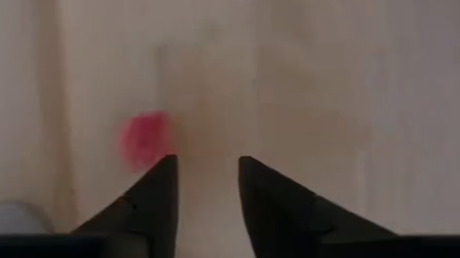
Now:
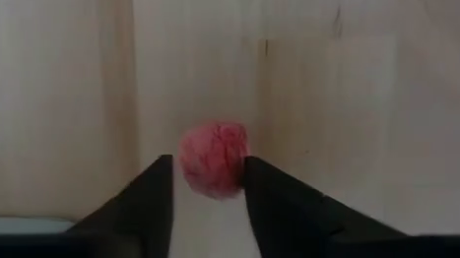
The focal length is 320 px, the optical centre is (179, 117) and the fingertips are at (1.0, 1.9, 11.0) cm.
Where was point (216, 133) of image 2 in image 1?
[140, 121]
